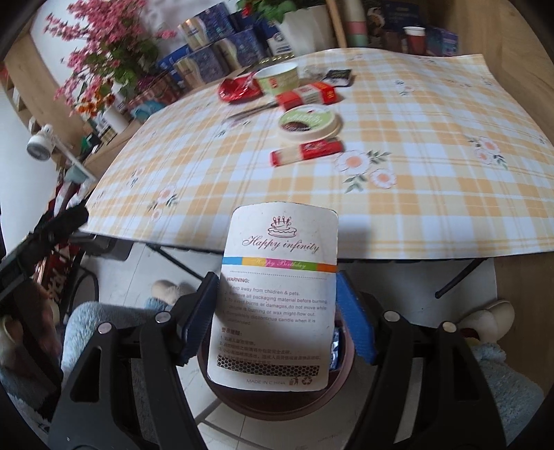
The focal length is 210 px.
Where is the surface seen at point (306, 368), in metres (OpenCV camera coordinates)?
(0.015, 0.076, 0.091)

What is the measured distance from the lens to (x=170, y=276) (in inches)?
33.41

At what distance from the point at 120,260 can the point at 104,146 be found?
802 mm

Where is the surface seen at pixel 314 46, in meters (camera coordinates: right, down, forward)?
(0.109, -0.515, 0.463)

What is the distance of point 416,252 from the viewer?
0.145 m

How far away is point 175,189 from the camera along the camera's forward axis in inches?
11.61

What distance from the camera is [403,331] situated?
0.063 metres

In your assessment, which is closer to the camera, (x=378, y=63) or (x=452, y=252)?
(x=452, y=252)

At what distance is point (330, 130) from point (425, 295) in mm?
574

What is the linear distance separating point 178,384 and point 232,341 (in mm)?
54

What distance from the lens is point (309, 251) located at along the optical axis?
0.115 metres

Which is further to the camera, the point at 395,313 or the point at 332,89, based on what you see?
the point at 332,89

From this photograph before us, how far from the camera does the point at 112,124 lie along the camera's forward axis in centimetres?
92.5

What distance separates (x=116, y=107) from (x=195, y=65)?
695 mm

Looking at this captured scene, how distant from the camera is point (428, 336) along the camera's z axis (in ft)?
0.203

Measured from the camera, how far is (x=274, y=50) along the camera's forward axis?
66.9 centimetres

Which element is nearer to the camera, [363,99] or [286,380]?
[286,380]
